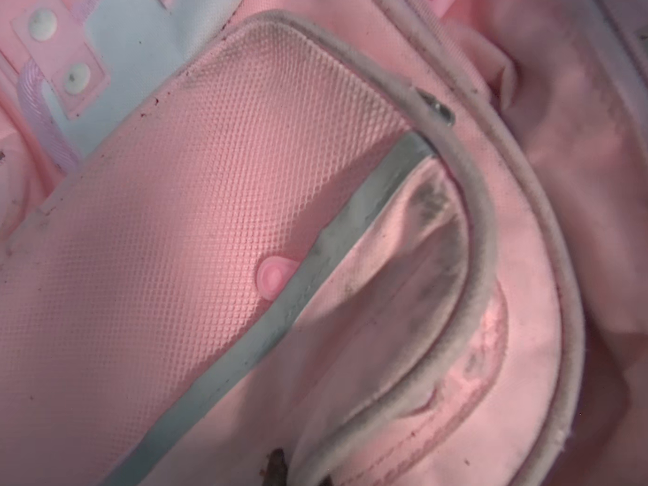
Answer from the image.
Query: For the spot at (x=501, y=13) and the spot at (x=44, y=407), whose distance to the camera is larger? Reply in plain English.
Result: I'd go with the spot at (x=501, y=13).
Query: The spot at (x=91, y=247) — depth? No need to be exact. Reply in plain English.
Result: 11 cm from the camera.
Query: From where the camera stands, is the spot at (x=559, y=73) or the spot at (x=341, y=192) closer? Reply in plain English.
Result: That would be the spot at (x=341, y=192).
